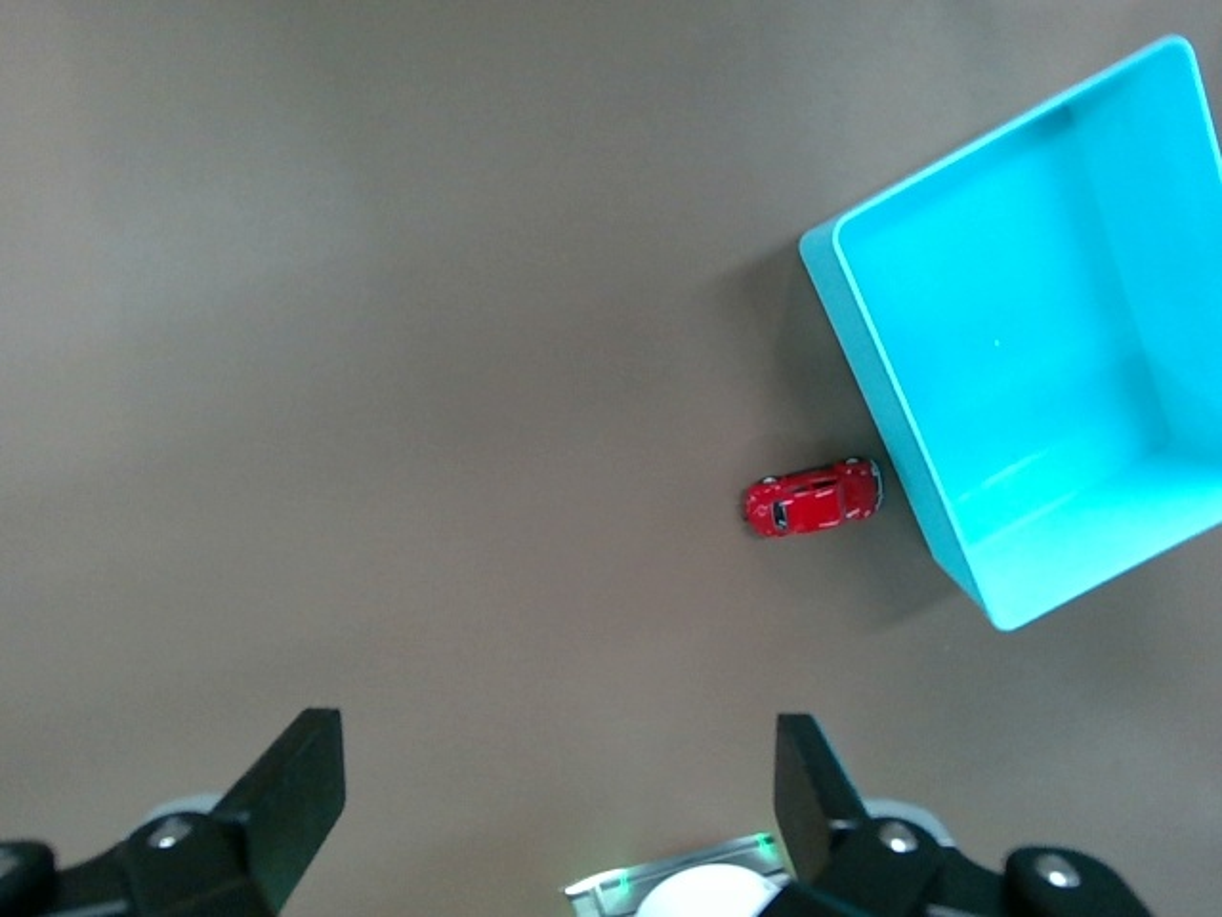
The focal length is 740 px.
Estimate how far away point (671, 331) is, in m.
0.536
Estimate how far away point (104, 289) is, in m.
0.504
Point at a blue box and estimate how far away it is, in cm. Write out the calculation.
Pixel: (1020, 297)
Edges: (978, 139), (1185, 538)
Size in pixels = √((1185 − 978)² + (538 − 139)²) = 449 px
Physical size ≈ 29.9 cm
Depth = focal length × physical size / size in pixels = 740 × 29.9 / 449 = 49.3 cm
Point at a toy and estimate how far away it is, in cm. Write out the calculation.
Pixel: (816, 497)
Edges: (743, 515), (881, 484)
Size in pixels = √((881 − 743)² + (515 − 484)²) = 141 px
Physical size ≈ 10.3 cm
Depth = focal length × physical size / size in pixels = 740 × 10.3 / 141 = 54.1 cm
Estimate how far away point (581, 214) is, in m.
0.511
